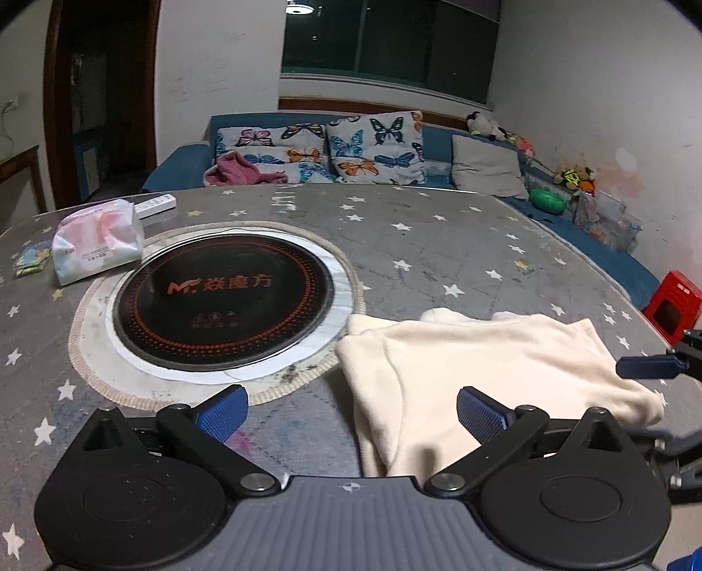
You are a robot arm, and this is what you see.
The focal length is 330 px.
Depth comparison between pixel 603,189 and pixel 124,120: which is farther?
Pixel 124,120
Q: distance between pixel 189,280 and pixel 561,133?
8.9 ft
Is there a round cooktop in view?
Yes
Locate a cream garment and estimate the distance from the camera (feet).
473,374, 0.7 ft
